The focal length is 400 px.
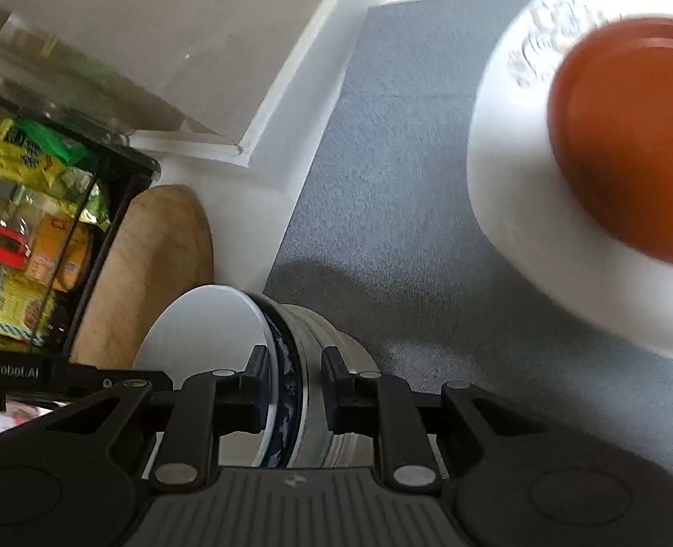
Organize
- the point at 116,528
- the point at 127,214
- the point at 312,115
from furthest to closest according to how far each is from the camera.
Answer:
the point at 127,214
the point at 312,115
the point at 116,528

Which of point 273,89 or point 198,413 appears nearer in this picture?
point 198,413

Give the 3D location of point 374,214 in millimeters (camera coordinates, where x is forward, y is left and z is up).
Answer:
(260, -24, 37)

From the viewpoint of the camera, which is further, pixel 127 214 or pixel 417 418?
pixel 127 214

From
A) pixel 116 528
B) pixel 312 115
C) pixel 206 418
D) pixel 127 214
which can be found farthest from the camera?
pixel 127 214

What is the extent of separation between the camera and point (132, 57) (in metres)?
0.220

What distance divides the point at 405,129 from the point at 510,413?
22.2 centimetres

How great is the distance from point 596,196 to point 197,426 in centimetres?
18.9

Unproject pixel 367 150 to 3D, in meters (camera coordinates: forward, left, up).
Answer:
(0.275, -0.023, 0.084)

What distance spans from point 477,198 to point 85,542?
19.5 centimetres

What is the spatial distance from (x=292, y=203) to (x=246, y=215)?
2.07 inches

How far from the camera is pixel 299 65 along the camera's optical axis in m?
0.293

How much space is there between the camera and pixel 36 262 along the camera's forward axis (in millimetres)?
452

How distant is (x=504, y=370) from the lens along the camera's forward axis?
0.606 feet

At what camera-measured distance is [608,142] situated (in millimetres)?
168

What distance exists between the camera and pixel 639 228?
14.5cm

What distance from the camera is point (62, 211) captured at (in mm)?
476

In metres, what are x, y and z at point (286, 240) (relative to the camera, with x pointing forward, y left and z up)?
(0.300, 0.037, 0.024)

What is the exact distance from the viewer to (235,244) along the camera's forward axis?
340 millimetres

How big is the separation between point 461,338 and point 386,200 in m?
0.101

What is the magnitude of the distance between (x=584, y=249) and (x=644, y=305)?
3.9 cm

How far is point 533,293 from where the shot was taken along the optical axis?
187mm

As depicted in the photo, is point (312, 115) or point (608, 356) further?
point (312, 115)
